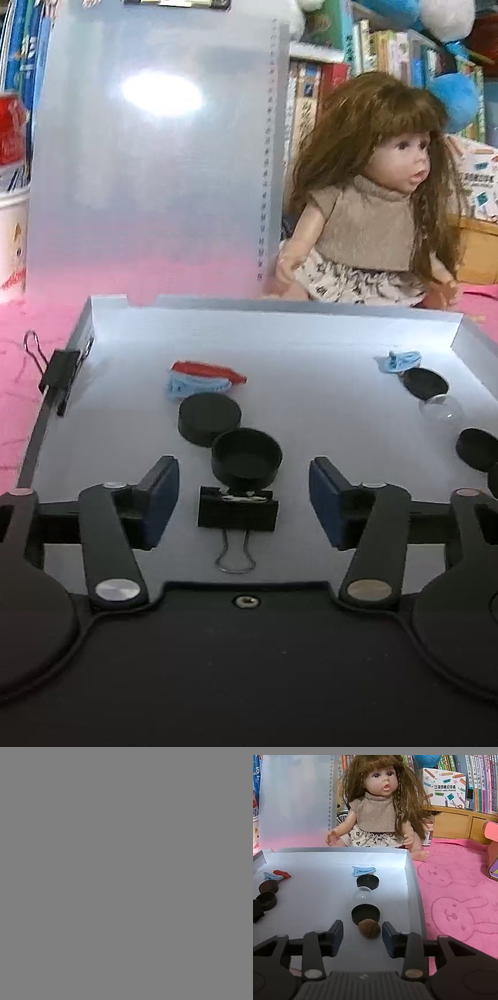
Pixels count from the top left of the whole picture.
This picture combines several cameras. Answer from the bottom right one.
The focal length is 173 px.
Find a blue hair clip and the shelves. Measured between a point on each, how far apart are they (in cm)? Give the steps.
Blue hair clip: pixel (363, 870), depth ≈ 27.4 cm
Shelves: pixel (450, 823), depth ≈ 38.4 cm
Gap in the image plane ≈ 25.7 cm
Depth gap = 38.4 - 27.4 = 11.0 cm
Total distance = √(gap in the image plane² + depth gap²) = √(25.7² + 11.0²) = 28.0 cm
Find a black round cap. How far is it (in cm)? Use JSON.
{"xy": [365, 913], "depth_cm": 20.2}
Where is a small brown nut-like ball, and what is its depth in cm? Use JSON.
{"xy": [369, 929], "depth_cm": 17.2}
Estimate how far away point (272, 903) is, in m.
0.216
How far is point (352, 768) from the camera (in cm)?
28.0
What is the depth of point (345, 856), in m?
0.301
